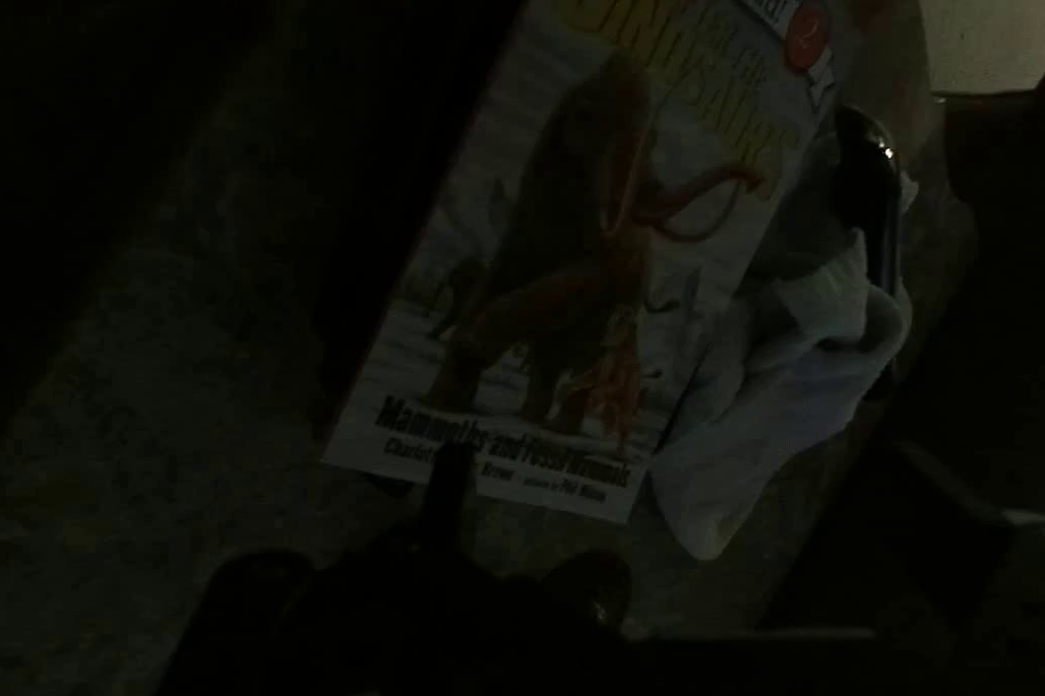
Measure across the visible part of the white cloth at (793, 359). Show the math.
Real span ≈ 16.1 cm
Endpoints: (657, 498), (869, 283)
Apparent span = √((869 − 657)² + (498 − 283)²) = 302 px
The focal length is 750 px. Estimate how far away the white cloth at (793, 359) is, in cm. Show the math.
Distance = focal length × real span / apparent span = 750 × 16.1 / 302 = 40.0 cm
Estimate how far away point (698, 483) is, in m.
0.419
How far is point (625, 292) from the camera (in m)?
0.274
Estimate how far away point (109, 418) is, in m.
0.229
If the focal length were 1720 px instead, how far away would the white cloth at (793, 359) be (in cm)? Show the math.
Distance = focal length × real span / apparent span = 1720 × 16.1 / 302 = 91.7 cm
